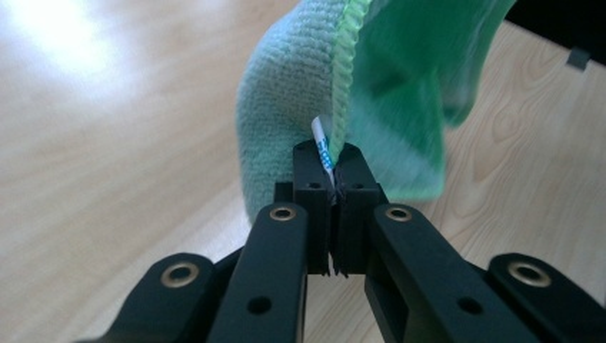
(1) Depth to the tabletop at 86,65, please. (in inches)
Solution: 10.2 inches
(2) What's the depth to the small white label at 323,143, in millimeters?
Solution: 99 millimeters
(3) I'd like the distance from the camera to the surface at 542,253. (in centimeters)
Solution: 21.1 centimeters
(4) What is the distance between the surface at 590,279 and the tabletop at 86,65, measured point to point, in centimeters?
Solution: 41.0 centimeters
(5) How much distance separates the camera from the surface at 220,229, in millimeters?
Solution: 191 millimeters
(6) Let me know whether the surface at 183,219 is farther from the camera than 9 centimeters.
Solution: yes
